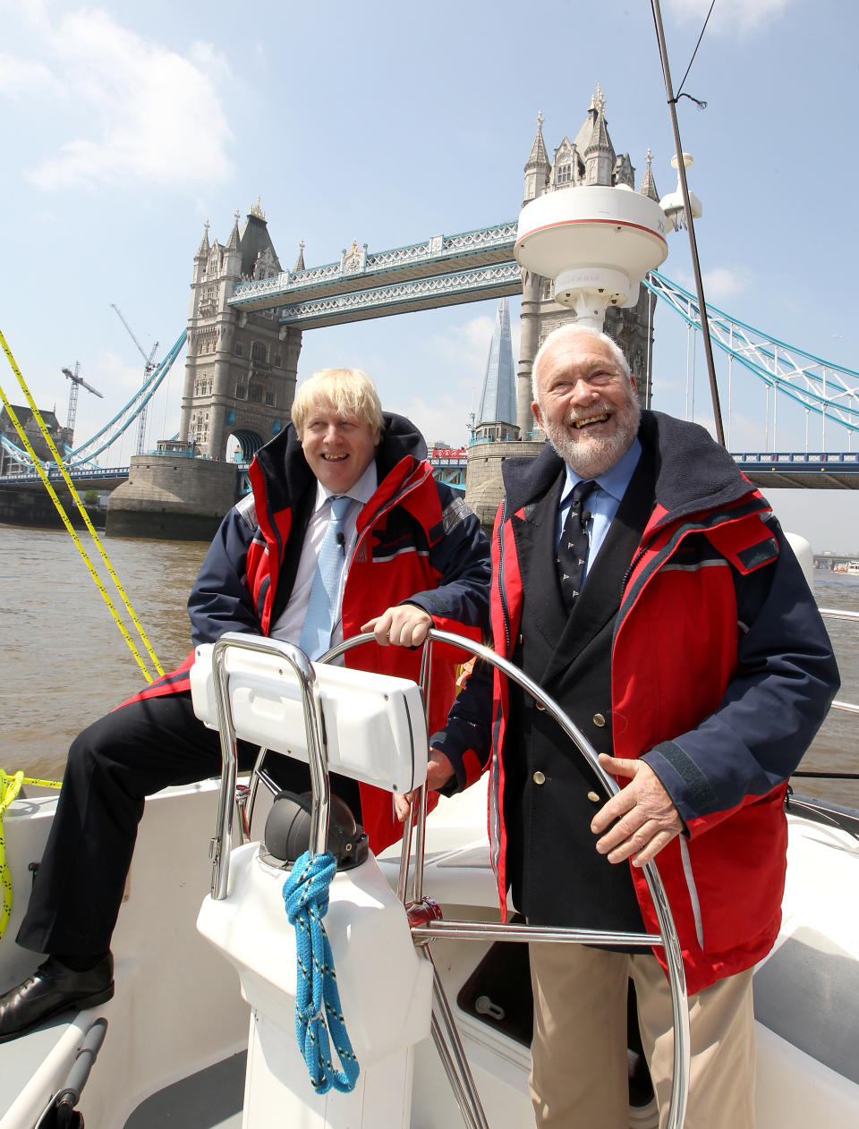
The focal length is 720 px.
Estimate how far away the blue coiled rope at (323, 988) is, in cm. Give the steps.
Endpoints: (305, 852), (331, 1089)
Real span ~ 22.5 cm
Span in the image = sqrt((331 - 305)**2 + (1089 - 852)**2) = 238 px
Depth = focal length * real span / span in the image = 720 * 22.5 / 238 = 68.1 cm
